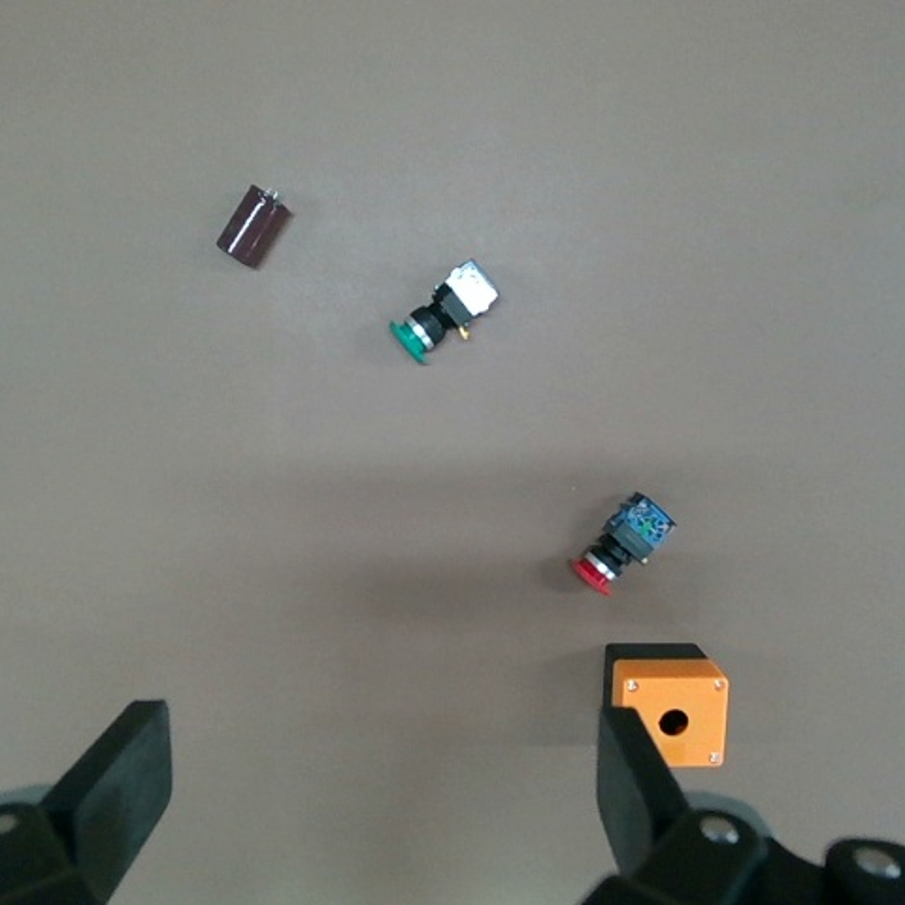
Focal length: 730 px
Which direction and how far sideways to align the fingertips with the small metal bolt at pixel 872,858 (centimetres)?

right 6.8 cm

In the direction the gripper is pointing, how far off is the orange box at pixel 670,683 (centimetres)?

34.9 cm

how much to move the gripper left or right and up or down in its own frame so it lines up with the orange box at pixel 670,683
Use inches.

right 7.2 in; down 5.8 in

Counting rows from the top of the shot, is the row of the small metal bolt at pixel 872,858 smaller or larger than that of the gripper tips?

larger

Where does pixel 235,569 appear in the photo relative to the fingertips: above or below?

above

